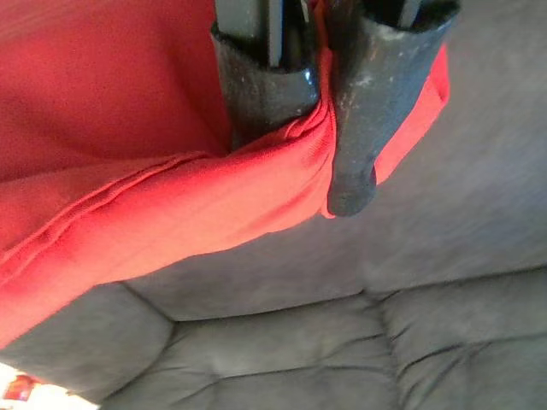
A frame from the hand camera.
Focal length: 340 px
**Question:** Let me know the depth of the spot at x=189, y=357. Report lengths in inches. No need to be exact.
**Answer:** Maybe 31 in.

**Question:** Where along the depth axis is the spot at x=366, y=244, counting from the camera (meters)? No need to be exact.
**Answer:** Somewhere near 0.58 m.

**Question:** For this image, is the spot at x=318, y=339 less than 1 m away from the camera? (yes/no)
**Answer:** Yes

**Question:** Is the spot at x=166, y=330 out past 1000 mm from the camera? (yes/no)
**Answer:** No

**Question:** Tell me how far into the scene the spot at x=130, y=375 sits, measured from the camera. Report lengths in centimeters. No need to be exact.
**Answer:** Somewhere near 80 cm.

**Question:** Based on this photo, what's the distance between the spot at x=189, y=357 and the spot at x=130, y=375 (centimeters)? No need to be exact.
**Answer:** That's roughly 15 cm.

